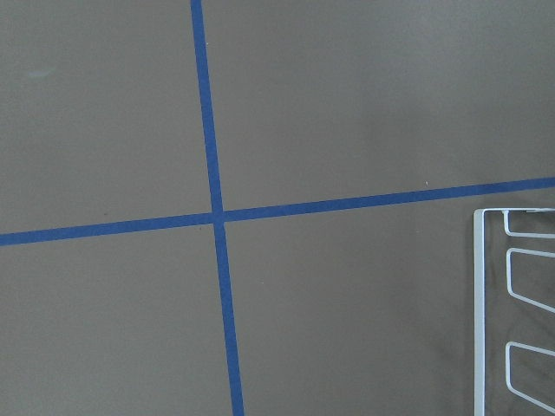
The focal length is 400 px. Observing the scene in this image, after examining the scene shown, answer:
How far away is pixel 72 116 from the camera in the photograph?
364 millimetres

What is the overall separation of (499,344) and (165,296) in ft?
1.070

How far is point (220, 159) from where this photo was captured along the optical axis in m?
0.375

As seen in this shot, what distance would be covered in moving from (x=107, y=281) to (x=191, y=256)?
0.078 m

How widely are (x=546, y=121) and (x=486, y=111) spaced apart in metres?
0.065

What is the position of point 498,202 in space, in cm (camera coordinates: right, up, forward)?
(21.8, 0.7, 39.8)

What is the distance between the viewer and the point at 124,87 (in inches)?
14.52

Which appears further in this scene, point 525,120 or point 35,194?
point 525,120

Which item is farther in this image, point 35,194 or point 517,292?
point 517,292

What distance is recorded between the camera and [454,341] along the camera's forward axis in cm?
38.9

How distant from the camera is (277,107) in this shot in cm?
38.1

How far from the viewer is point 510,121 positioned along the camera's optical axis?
401 mm

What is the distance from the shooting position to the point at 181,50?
374 mm

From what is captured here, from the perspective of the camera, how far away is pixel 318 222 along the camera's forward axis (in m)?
0.382

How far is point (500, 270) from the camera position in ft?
1.297

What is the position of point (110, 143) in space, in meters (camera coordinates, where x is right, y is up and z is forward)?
(-0.152, 0.060, 0.367)

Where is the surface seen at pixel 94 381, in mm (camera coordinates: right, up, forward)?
(-164, -155, 362)

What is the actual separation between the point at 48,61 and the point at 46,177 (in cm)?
10.6

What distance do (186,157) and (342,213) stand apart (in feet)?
0.514
